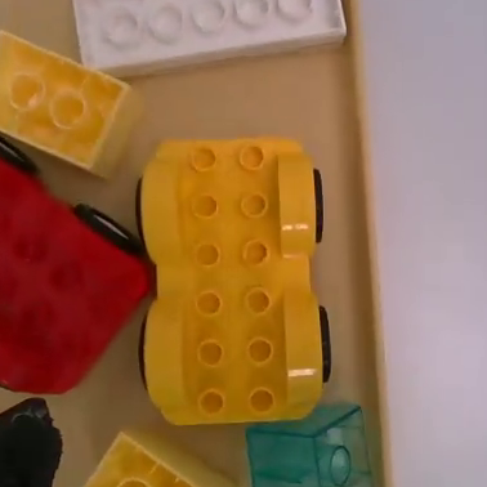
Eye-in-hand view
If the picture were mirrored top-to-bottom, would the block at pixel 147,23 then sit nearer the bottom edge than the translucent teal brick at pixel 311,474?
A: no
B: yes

B

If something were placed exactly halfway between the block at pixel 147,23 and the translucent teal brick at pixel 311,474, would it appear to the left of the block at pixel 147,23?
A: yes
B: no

B

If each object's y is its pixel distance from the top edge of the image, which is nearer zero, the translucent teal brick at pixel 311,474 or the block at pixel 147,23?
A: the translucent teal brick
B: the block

B

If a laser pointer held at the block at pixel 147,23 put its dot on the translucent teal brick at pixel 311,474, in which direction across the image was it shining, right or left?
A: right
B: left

A

